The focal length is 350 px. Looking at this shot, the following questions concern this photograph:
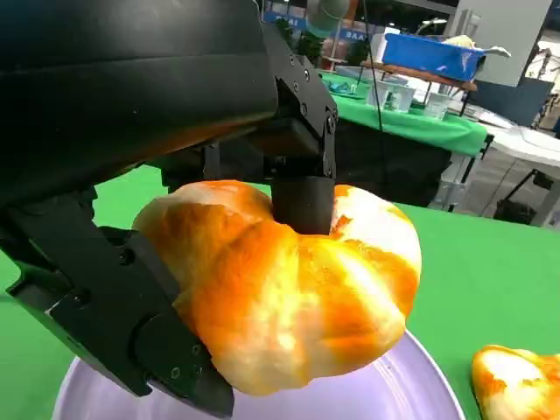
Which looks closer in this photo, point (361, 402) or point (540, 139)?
point (361, 402)

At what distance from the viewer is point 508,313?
11.88 inches

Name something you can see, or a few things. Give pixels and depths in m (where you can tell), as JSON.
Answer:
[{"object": "plate", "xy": [411, 385], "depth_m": 0.203}, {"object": "roll", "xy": [289, 297]}]

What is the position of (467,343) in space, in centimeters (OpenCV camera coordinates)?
(13.8, 10.0, 25.8)

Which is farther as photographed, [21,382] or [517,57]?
[517,57]

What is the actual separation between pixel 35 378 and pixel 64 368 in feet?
0.041

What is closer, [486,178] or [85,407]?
[85,407]

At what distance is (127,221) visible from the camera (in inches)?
12.93

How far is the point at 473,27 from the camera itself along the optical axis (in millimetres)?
1199

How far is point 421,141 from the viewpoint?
0.807 metres

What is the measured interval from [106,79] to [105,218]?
309mm

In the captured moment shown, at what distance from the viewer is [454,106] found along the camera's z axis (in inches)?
36.76

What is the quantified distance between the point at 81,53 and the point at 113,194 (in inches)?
14.03

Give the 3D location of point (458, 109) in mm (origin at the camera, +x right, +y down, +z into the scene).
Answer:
(470, -277, 928)

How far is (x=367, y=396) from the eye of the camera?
197 mm

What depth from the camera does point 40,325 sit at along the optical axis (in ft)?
0.668

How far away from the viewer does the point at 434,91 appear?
87.6 cm

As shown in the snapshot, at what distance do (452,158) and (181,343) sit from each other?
2.856 feet
